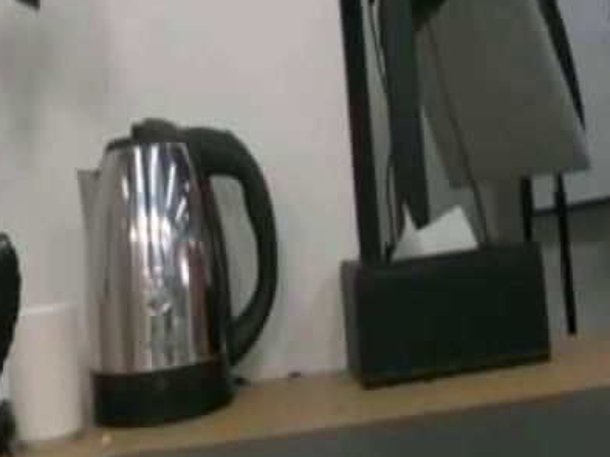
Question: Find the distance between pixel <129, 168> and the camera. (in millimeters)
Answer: Measured from the camera, pixel <129, 168> is 769 millimeters away.

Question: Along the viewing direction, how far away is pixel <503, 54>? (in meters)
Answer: Seen from the camera, pixel <503, 54> lies at a depth of 1.937 meters.

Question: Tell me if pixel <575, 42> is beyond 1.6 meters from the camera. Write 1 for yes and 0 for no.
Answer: 1

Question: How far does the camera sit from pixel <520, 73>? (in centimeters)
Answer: Measured from the camera, pixel <520, 73> is 193.5 centimeters away.

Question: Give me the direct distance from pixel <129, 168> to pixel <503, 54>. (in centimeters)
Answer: The direct distance between pixel <129, 168> and pixel <503, 54> works out to 138.6 centimeters.

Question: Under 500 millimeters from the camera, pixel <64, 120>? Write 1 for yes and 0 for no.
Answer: 0

